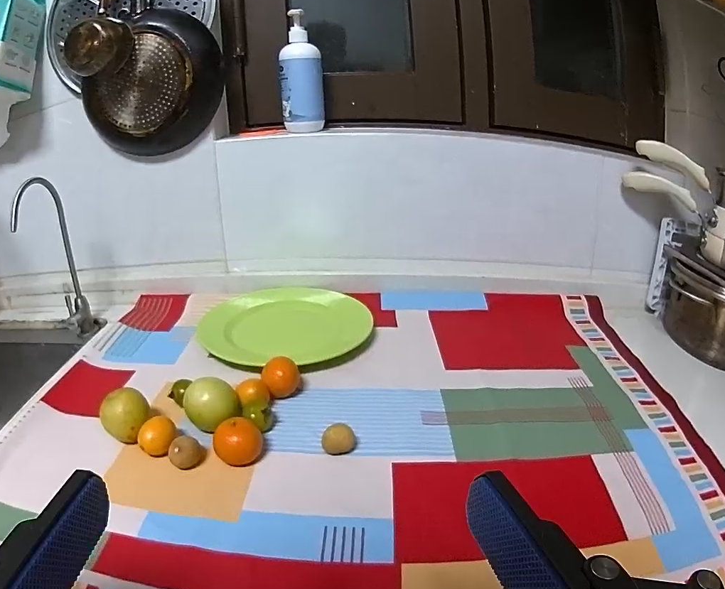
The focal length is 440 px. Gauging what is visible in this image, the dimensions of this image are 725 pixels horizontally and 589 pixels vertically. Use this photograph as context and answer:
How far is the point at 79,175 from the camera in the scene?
58.6cm

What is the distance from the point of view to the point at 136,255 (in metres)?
0.644

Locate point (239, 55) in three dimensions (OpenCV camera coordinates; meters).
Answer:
(-0.171, -0.372, 0.583)

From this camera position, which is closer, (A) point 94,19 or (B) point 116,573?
(B) point 116,573

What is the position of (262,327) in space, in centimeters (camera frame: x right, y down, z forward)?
(-12.9, 4.3, 55.7)

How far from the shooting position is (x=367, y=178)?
610 mm

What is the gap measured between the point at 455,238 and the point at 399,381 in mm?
274

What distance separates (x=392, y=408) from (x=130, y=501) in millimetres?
254

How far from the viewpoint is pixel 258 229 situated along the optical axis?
634 mm

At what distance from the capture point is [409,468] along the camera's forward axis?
338mm

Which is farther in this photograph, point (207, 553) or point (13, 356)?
point (13, 356)

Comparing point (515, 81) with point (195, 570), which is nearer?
point (195, 570)

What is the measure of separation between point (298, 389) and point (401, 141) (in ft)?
1.207

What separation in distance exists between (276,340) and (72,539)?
0.459 metres

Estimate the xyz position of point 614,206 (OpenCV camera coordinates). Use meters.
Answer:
(0.414, -0.150, 0.620)

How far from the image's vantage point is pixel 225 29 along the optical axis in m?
0.563

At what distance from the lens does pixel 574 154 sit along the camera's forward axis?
0.592 meters

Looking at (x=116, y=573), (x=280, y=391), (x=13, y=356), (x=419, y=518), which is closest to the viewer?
(x=116, y=573)

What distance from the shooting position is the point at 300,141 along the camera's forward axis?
0.587m

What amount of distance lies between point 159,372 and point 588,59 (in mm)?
811

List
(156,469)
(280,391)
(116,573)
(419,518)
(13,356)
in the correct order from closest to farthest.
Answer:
(116,573) → (419,518) → (156,469) → (280,391) → (13,356)

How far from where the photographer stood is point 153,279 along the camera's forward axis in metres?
0.645

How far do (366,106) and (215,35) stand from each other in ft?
0.818
